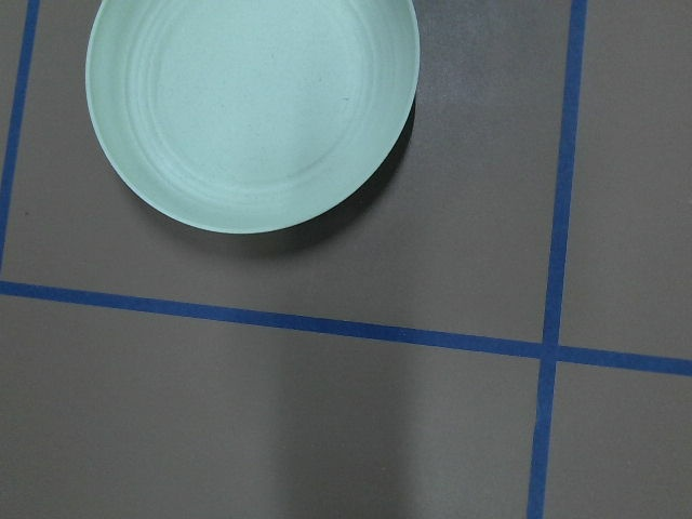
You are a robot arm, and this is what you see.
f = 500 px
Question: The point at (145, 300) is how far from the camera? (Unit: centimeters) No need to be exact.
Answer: approximately 36 cm

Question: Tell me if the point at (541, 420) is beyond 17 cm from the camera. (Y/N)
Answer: Y

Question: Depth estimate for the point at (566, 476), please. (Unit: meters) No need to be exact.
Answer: approximately 0.32 m

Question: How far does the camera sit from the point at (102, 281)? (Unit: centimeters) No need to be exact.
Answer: approximately 37 cm

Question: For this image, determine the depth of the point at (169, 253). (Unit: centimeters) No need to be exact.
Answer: approximately 36 cm

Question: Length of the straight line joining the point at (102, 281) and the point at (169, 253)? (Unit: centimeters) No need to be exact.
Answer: approximately 6 cm

